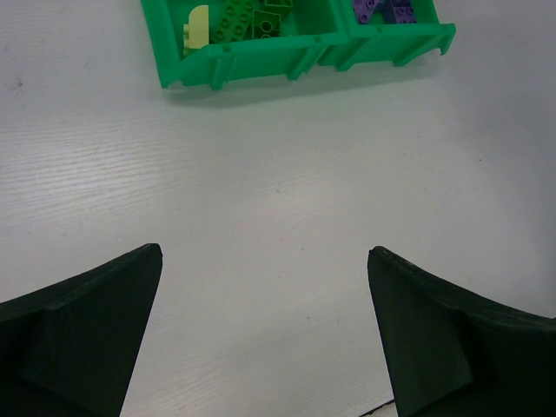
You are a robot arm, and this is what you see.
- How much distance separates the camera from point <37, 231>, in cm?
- Its depth is about 30.1 cm.
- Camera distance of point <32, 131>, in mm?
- 309 mm, roughly.
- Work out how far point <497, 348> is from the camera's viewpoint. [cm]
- Around 6.2 cm.
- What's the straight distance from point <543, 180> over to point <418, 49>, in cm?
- ~28.4 cm
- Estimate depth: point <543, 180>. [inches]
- Somewhere near 19.3 in.
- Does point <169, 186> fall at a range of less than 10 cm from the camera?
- no
